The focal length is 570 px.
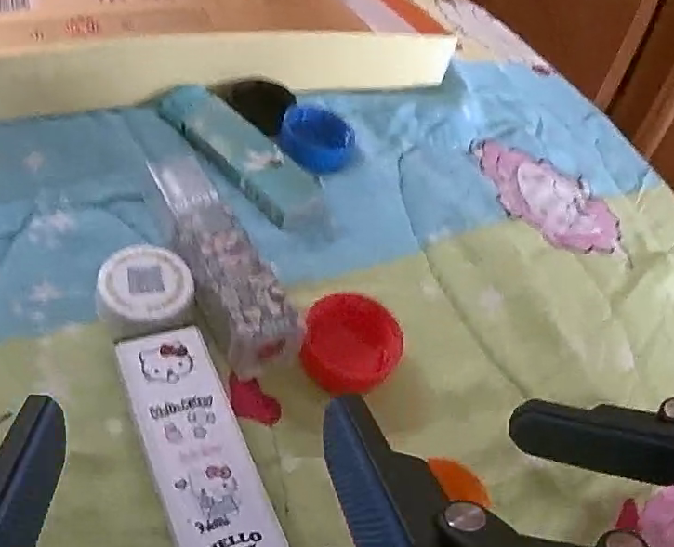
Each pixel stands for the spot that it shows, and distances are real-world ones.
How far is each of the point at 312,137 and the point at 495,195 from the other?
0.087m

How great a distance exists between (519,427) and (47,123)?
20.9cm

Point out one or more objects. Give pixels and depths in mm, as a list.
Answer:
- tray [128, 77]: 216 mm
- teal box [246, 151]: 212 mm
- white lid [143, 286]: 159 mm
- white Hello Kitty box [198, 469]: 131 mm
- red cap [352, 339]: 177 mm
- blue cap [321, 137]: 241 mm

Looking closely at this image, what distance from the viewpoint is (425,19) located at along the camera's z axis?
0.301 m

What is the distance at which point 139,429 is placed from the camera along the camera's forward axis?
13.4cm

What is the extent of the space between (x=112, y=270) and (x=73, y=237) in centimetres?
3.0

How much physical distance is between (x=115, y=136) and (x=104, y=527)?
154 millimetres

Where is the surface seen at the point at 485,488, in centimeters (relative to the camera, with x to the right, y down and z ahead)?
(4.7, 6.3, 16.0)

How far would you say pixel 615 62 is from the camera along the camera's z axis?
596 millimetres

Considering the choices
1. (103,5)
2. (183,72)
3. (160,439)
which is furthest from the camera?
(103,5)

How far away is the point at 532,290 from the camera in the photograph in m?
0.221

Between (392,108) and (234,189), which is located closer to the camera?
(234,189)

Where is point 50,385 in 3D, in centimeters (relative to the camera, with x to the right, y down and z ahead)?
(-7.7, 3.2, 14.1)

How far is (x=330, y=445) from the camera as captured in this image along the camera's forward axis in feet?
0.386

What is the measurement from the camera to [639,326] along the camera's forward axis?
22.8 centimetres

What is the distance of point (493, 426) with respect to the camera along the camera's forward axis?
0.175 m

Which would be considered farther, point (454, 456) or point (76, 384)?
point (454, 456)

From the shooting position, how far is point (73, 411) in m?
0.138
